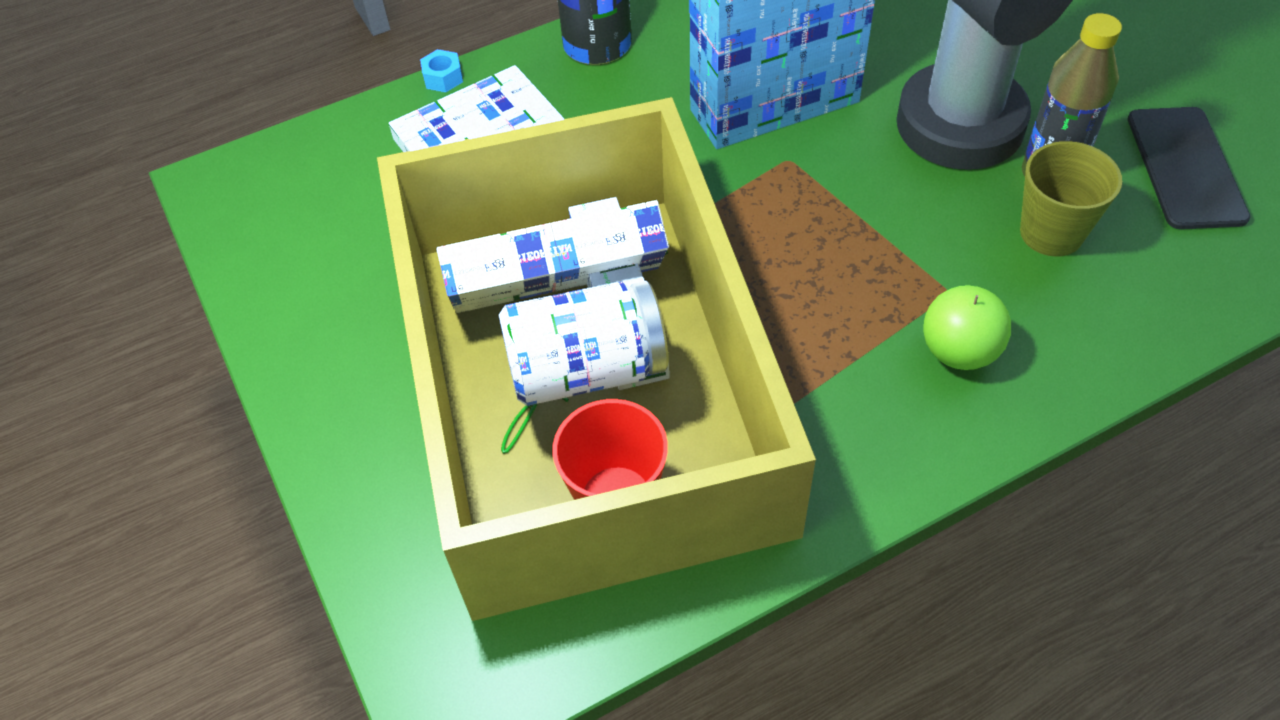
How far is the jar at (x=584, y=341) located from the box at (x=551, y=256)? Reply in plain English. The jar at (x=584, y=341) and the box at (x=551, y=256) are 12.1cm apart.
How far is the cup at (x=1069, y=184) located from the phone at (x=1187, y=168)? Reply in plain English. The cup at (x=1069, y=184) and the phone at (x=1187, y=168) are 13.5cm apart.
How far is point (x=133, y=670) located from point (x=991, y=145)? Reply in plain English. Point (x=133, y=670) and point (x=991, y=145) are 142.0cm apart.
